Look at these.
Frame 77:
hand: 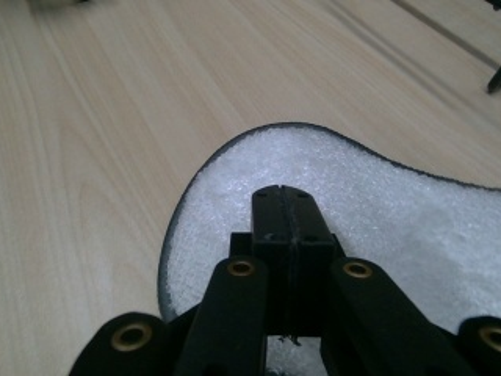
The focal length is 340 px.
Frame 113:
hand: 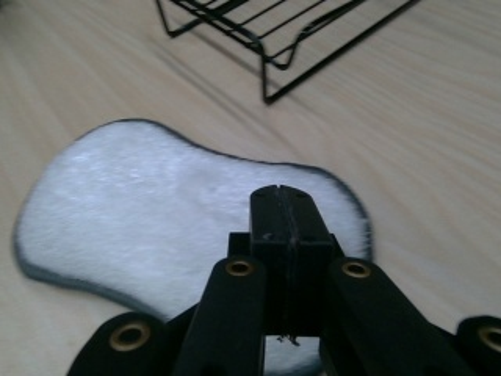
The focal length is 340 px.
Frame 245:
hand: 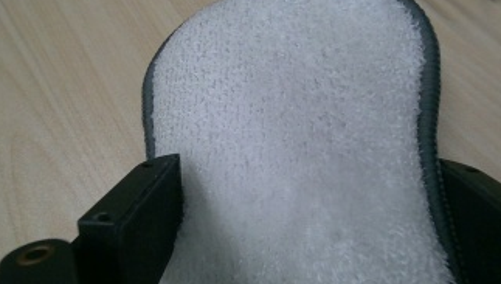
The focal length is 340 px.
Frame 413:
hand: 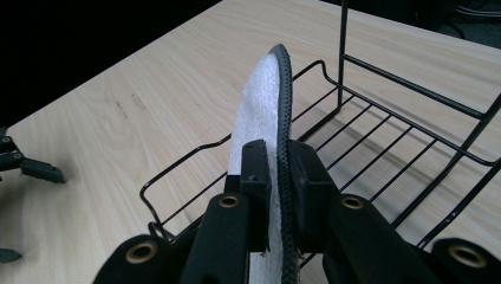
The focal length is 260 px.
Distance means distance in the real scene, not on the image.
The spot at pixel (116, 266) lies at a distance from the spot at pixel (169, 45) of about 0.435 m.
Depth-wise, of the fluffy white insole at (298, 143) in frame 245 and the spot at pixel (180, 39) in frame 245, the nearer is the fluffy white insole at (298, 143) in frame 245.
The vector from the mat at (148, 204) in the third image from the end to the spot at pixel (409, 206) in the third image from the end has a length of 0.130 m.
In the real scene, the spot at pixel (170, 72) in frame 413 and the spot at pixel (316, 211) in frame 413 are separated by 0.352 m, point to point.
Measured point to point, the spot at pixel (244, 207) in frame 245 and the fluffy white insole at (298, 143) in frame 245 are 0.023 m apart.
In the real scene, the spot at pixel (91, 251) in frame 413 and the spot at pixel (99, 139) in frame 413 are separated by 0.148 m, point to point.
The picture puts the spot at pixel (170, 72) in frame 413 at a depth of 0.376 m.
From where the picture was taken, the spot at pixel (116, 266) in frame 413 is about 0.052 m away.
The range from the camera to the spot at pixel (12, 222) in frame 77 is 0.146 m.
